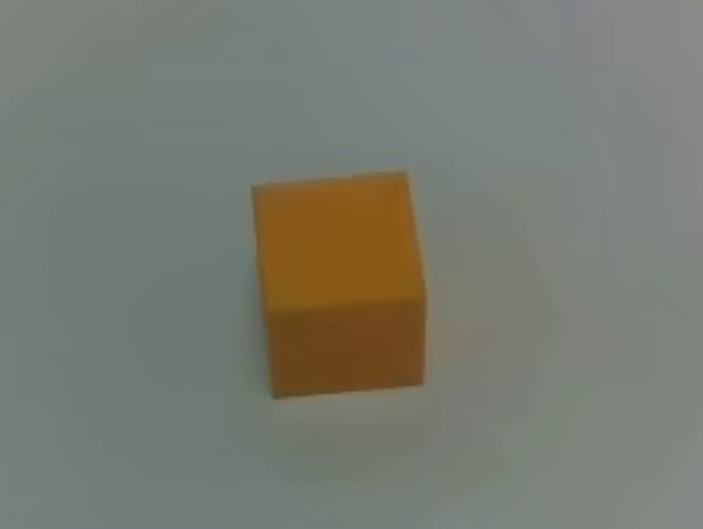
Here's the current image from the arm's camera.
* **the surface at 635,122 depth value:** 18.7 inches
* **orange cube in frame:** YES
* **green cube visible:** NO
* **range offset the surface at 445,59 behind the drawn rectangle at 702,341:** not found
